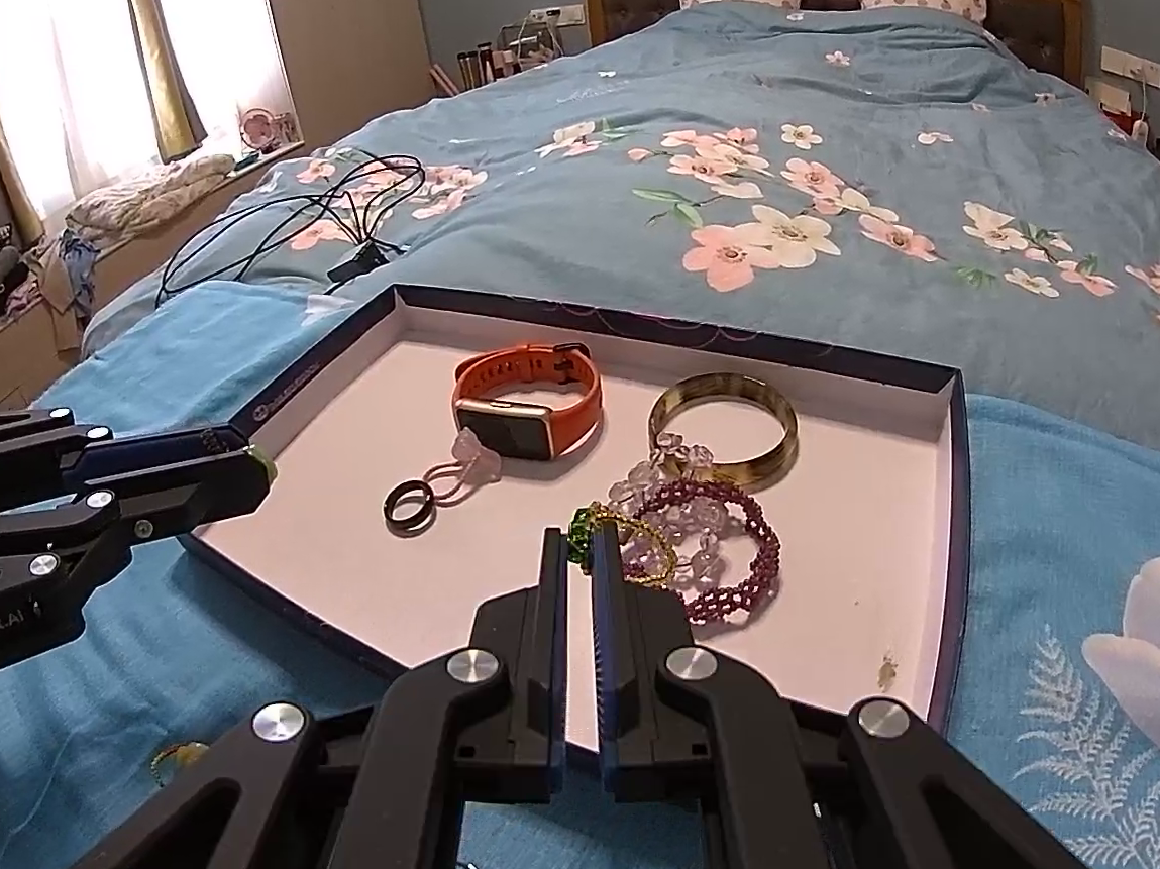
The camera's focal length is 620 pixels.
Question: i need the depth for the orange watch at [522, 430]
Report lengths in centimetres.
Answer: 25.0cm.

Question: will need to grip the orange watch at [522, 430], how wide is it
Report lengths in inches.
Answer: 2.5in.

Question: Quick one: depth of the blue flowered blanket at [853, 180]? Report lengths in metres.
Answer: 0.690m.

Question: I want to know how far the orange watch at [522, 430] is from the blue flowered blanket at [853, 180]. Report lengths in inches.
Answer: 25.3in.

